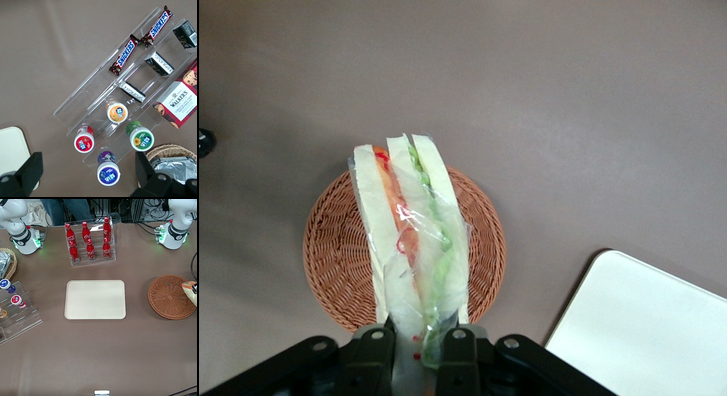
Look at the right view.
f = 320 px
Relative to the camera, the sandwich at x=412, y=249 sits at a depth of 13.1 cm.
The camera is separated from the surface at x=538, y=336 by 55.8 cm.
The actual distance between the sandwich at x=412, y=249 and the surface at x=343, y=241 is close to 40.9 cm.
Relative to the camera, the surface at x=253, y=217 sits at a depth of 50.0 cm.
